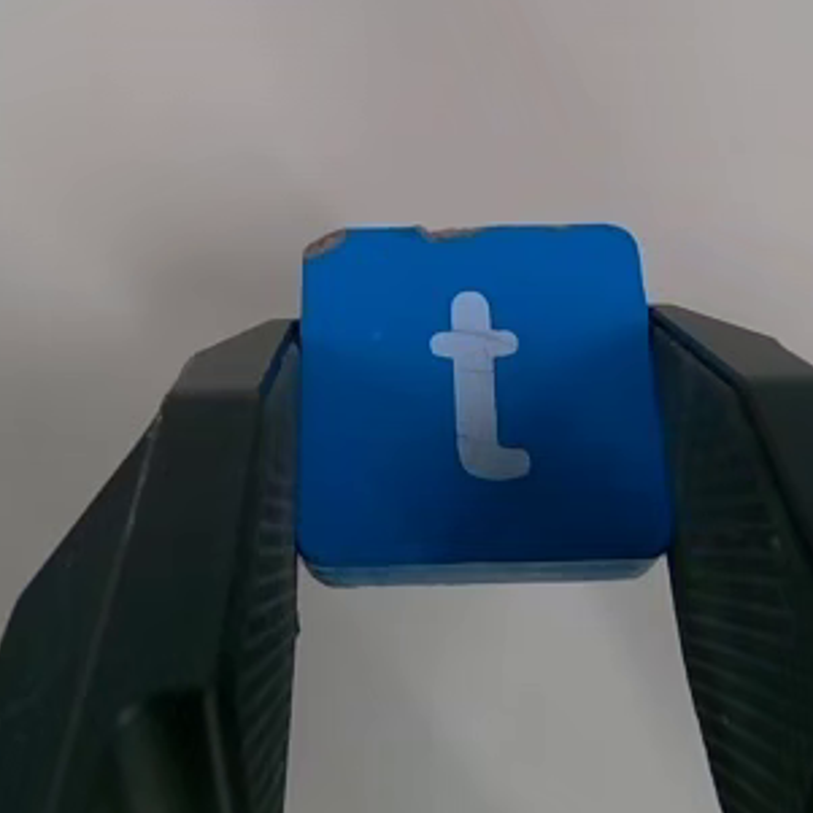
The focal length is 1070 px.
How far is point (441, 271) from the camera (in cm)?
9.8
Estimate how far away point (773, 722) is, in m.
0.066
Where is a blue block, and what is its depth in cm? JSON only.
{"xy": [476, 371], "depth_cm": 9.3}
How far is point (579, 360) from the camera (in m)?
0.093
